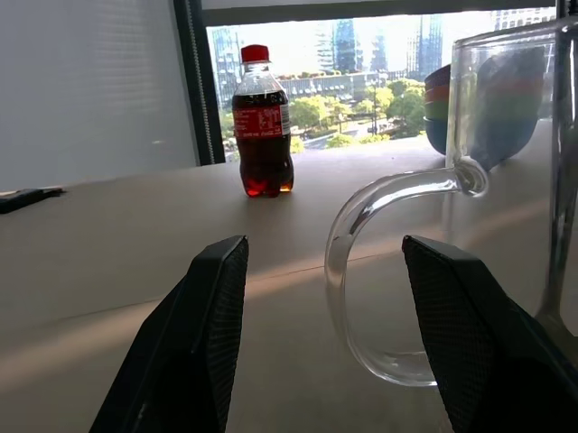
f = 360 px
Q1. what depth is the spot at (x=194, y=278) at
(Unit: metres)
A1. 0.073 metres.

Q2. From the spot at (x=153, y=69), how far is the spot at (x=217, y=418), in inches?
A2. 32.9 inches.

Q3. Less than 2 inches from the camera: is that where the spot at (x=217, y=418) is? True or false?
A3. False.

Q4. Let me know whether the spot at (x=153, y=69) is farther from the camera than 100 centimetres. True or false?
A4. False.

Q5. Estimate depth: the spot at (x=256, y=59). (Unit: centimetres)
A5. 36.1 centimetres.

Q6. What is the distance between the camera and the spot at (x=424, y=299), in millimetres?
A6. 88 millimetres.

